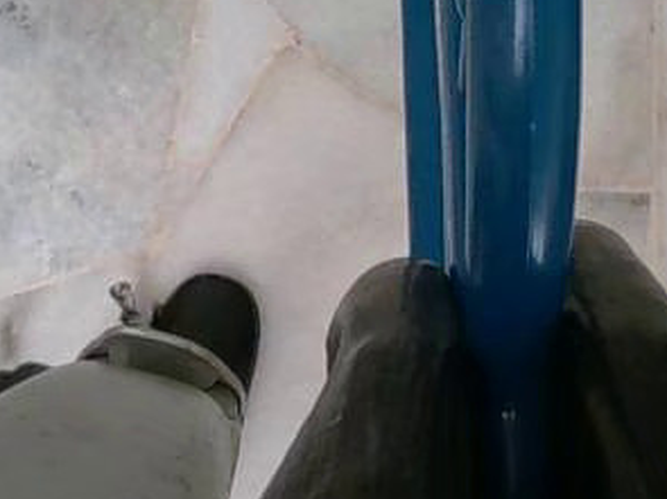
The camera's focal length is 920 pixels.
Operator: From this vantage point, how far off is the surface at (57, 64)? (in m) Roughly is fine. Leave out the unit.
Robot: 0.63
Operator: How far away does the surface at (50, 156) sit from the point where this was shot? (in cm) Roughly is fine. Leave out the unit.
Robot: 63
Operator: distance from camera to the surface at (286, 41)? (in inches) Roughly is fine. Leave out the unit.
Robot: 25
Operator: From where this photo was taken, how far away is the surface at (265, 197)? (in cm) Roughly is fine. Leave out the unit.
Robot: 64
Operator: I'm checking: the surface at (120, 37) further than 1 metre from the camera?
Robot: no
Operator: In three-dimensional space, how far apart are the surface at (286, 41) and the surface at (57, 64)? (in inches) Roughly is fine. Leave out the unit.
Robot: 6
